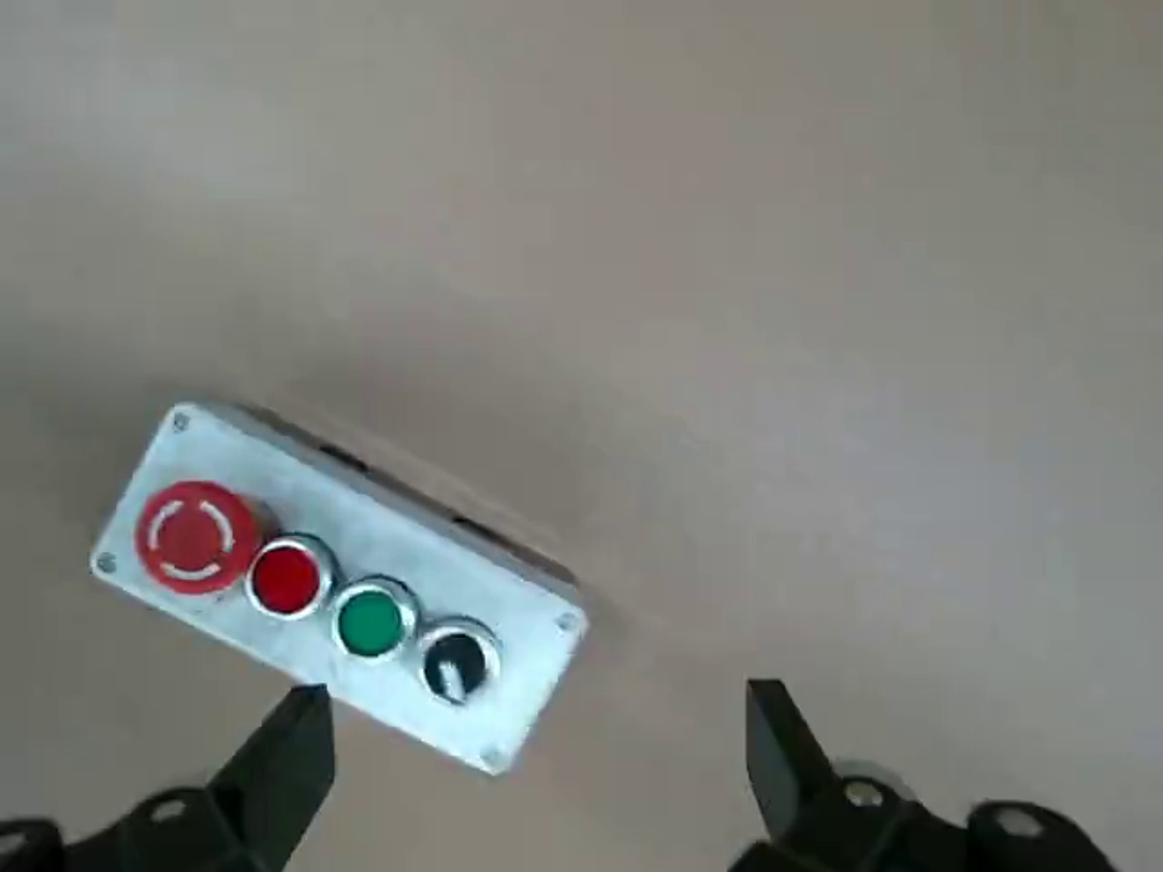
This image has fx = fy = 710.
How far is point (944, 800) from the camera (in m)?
0.340
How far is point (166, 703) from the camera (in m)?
0.318
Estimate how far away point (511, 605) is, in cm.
26.1
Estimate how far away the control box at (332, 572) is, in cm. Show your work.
Real size ≈ 17.2 cm
Edges: (135, 471), (554, 686)
Size in pixels = √((554 - 135)² + (686 - 471)²) = 471 px
Depth = focal length · real size / size in pixels = 710 · 17.2 / 471 = 25.9 cm
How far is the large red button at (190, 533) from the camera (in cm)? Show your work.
Real size ≈ 3.9 cm
Edges: (144, 507), (246, 566)
Size in pixels = √((246 - 144)² + (566 - 507)²) = 118 px
Depth = focal length · real size / size in pixels = 710 · 3.9 / 118 = 23.5 cm
